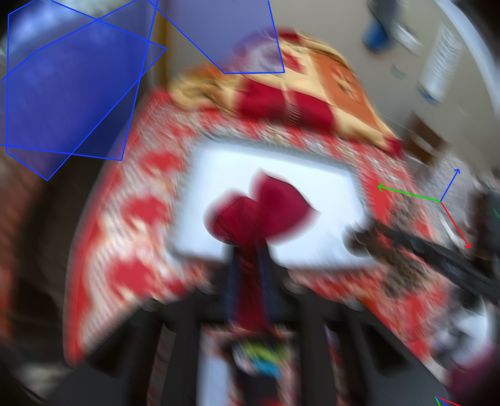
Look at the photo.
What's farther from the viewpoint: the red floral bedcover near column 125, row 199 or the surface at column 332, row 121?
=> The surface at column 332, row 121
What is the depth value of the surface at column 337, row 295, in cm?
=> ~24.7 cm
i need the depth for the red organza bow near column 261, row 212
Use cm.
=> ~12.9 cm
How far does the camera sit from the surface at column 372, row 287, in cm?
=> ~26.2 cm
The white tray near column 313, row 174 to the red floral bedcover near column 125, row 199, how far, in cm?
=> ~34.8 cm
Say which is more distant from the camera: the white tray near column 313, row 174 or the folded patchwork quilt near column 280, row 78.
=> The folded patchwork quilt
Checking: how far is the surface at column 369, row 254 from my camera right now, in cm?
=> ~29.4 cm
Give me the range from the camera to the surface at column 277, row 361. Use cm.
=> ~16.3 cm
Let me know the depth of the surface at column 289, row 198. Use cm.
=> ~13.4 cm
